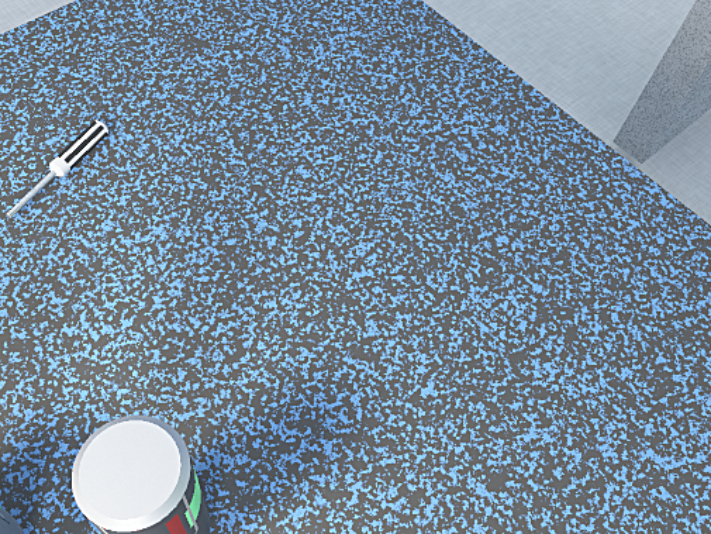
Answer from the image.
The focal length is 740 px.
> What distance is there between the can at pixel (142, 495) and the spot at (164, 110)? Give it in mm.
Roughly 378mm.
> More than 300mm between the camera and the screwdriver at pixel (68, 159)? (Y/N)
Y
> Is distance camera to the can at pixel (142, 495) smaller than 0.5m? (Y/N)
Y
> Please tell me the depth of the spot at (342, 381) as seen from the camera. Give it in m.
It's 0.506m away.
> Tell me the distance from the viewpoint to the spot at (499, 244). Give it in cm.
Close to 57.7cm.
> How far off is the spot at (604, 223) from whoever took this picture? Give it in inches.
Approximately 23.5in.
